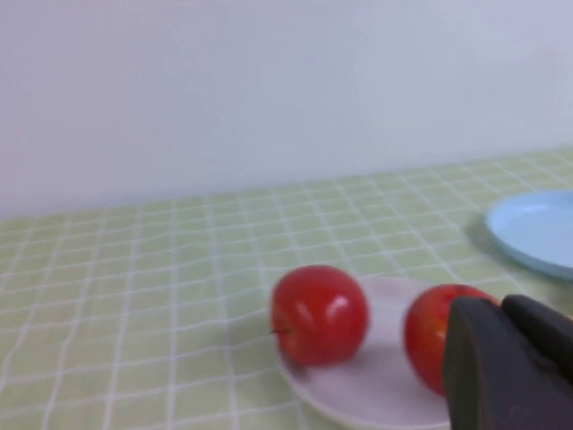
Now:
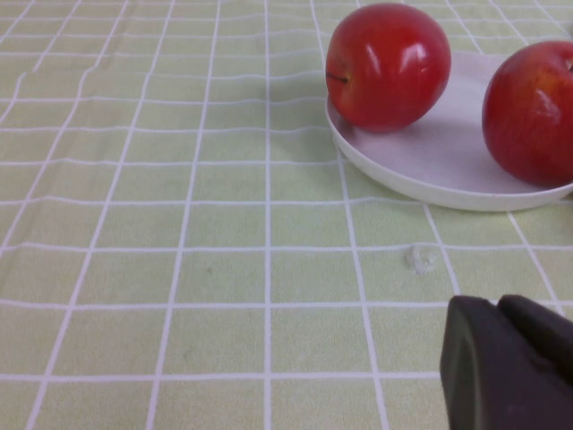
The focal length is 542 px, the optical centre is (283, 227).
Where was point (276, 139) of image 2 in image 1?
[238, 385]
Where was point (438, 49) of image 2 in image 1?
[356, 298]
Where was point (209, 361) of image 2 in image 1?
out of view
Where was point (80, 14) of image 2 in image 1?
[53, 280]
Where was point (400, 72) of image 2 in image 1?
[329, 321]
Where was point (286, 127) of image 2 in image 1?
[246, 371]
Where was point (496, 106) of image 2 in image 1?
[410, 342]
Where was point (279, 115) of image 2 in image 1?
[238, 358]
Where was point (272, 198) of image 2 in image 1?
out of view
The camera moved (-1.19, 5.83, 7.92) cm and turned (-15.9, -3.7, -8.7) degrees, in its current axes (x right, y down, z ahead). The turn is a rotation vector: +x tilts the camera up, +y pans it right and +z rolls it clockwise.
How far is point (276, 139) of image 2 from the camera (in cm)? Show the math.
Same point in image 1: (238, 385)
Lens distortion: small
Without the rotation = (238, 385) rotated by (15.9, 3.7, 8.7) degrees = (263, 225)
Shift in y = 225 - 139 = 86 px
Pixels from centre = 225 - 227 = -2 px
Depth = (focal length * move down - pixels from centre * move ahead) / shift = (542 * 5.83 - (-2) * 7.92) / 86 = (3159.86 - (-15.84)) / 86 = 3175.7 / 86 = 36.9 cm
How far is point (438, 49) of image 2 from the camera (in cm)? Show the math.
Same point in image 1: (356, 298)
Lens distortion: small
Without the rotation = (356, 298) rotated by (15.9, 3.7, 8.7) degrees = (392, 160)
Shift in y = 160 - 49 = 111 px
Pixels from centre = 160 - 227 = -67 px
Depth = (focal length * move down - pixels from centre * move ahead) / shift = (542 * 5.83 - (-67) * 7.92) / 111 = (3159.86 - (-530.64)) / 111 = 3690.5 / 111 = 33.2 cm
